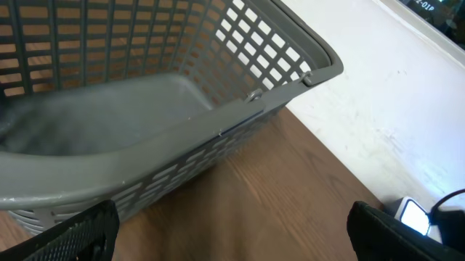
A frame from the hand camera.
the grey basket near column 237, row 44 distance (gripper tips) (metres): 0.401
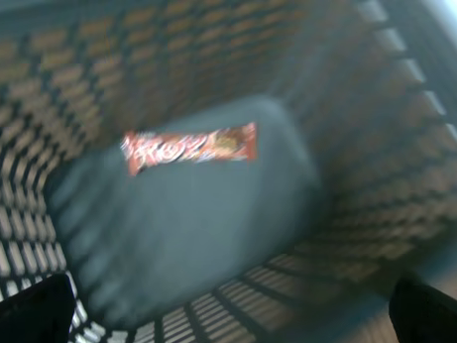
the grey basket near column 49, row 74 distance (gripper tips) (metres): 0.255
